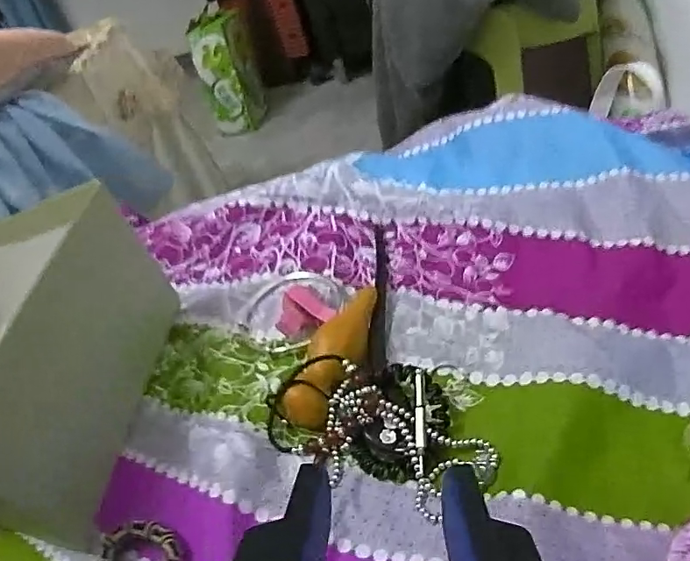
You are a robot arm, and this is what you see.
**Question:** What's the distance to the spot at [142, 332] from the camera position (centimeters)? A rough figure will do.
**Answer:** 31 cm

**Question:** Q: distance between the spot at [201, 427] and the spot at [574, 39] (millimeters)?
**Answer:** 740 mm

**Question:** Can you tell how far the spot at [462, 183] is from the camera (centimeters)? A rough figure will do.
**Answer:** 38 cm

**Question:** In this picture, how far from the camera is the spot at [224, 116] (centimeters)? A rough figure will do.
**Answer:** 150 cm

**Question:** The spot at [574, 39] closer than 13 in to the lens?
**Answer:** no

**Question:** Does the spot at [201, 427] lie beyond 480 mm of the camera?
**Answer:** no

